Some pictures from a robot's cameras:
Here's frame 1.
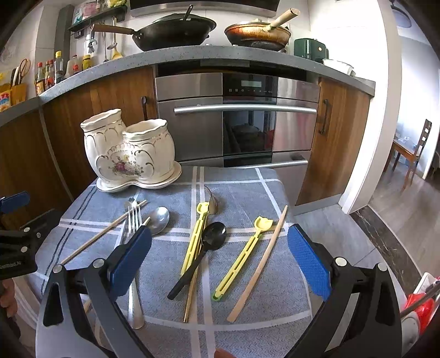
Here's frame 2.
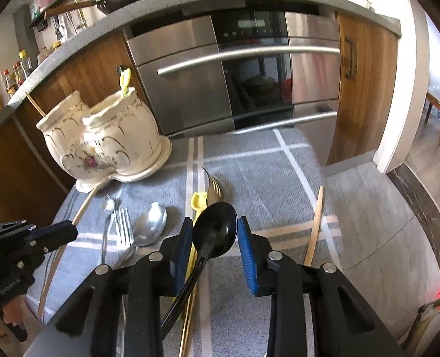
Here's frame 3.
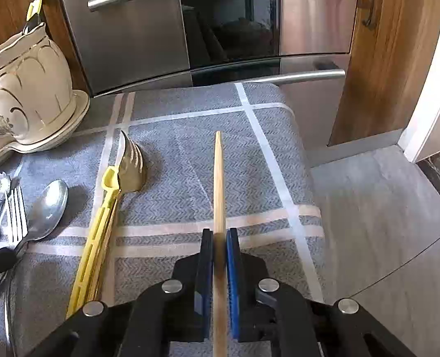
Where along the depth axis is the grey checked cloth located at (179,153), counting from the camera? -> 0.196 m.
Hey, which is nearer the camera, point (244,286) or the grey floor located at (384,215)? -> Point (244,286).
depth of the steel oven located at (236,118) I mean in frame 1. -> 0.523 m.
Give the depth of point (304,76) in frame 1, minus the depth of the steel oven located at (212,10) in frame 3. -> 0.167 m.
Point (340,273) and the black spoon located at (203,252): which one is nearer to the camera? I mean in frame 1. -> Point (340,273).
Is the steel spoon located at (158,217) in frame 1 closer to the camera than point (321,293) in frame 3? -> No.
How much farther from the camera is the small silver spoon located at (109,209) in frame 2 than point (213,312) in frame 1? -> 0.078 m.
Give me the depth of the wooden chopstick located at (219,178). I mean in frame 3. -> 0.152 m.
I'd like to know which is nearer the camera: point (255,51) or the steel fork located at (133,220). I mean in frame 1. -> The steel fork located at (133,220).
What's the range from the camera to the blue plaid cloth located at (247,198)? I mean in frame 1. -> 0.281 m.
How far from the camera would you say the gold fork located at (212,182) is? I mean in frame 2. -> 0.199 m.
